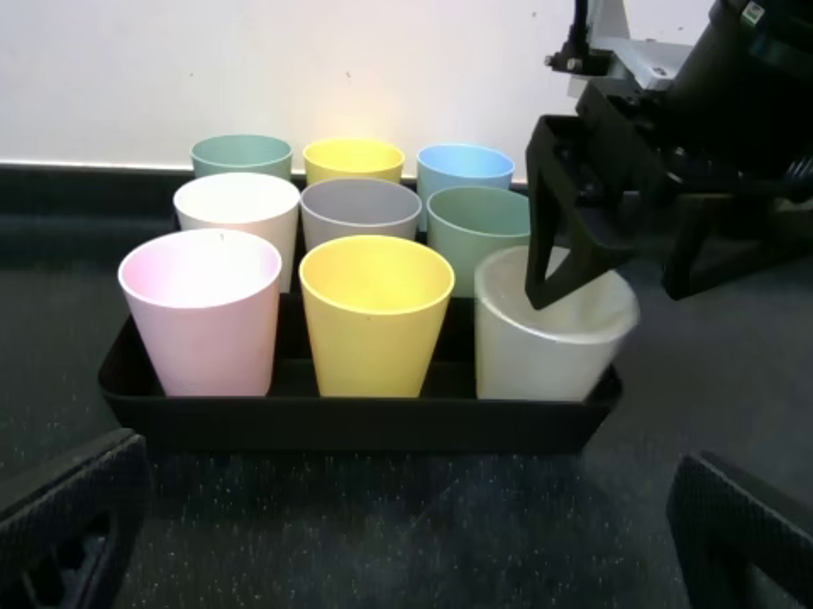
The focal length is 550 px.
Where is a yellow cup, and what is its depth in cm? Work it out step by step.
Position in the image: (376, 278)
Edge pixels: (376, 235), (376, 395)
Span in the image = 395 - 235 = 160 px
Actual span: about 8.3 cm
Distance from the camera = focal length * actual span / span in the image = 550 * 8.3 / 160 = 28.5 cm
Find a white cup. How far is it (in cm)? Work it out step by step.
Position in the image: (546, 349)
Edge pixels: (476, 323), (636, 323)
Span in the image = 636 - 476 = 160 px
Actual span: about 7.3 cm
Distance from the camera = focal length * actual span / span in the image = 550 * 7.3 / 160 = 25.1 cm
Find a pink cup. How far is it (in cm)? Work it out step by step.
Position in the image: (199, 276)
Edge pixels: (199, 230), (199, 395)
Span in the image = 395 - 230 = 165 px
Actual span: about 8.4 cm
Distance from the camera = focal length * actual span / span in the image = 550 * 8.4 / 165 = 28.0 cm
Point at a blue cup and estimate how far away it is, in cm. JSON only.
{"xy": [478, 163], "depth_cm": 42.8}
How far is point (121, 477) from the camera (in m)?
0.093
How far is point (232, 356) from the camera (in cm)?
25.8
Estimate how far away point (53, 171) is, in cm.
45.4
